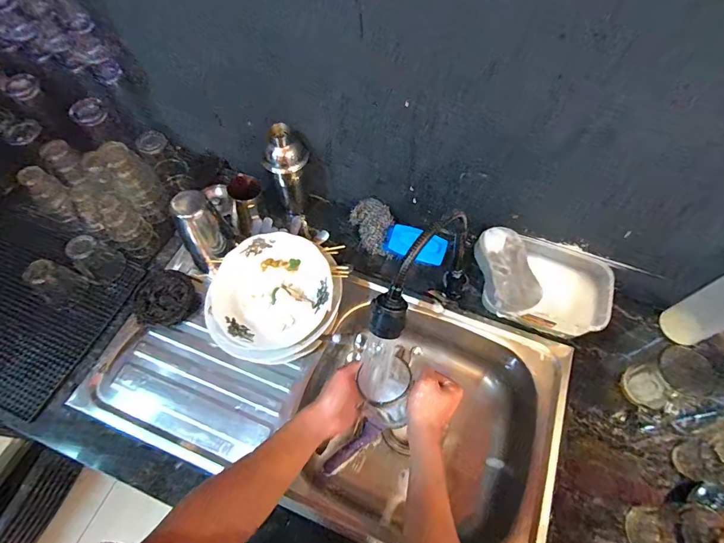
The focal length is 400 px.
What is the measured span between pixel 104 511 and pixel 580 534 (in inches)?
56.84

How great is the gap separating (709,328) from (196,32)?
1036 millimetres

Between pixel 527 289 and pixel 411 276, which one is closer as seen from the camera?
pixel 527 289

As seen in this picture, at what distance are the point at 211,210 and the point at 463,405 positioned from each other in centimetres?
59.2

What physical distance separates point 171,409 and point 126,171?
1.310 ft

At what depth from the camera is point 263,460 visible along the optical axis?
1.596ft

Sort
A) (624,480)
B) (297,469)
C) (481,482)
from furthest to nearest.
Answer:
1. (481,482)
2. (624,480)
3. (297,469)

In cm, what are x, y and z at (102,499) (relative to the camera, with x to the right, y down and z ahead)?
(-86.1, 75.8, 131.1)

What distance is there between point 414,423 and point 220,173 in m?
0.675

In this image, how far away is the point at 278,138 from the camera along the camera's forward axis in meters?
0.677

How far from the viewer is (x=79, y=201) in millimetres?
681

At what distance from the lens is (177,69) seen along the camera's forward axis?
762 millimetres

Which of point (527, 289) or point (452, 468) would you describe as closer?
point (527, 289)

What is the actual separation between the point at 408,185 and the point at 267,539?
1.975ft

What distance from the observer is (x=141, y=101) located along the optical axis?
776 millimetres

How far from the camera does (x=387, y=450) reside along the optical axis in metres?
0.711

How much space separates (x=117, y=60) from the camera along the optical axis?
0.719 m

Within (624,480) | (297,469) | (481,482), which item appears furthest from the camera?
(481,482)

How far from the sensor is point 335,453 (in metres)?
0.702

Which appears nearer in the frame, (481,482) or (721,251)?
(721,251)

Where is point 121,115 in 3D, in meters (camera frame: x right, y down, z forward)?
(-0.462, -0.300, 0.759)

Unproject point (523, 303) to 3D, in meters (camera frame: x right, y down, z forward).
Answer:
(0.246, 0.049, 0.602)

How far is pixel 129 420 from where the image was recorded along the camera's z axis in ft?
2.086
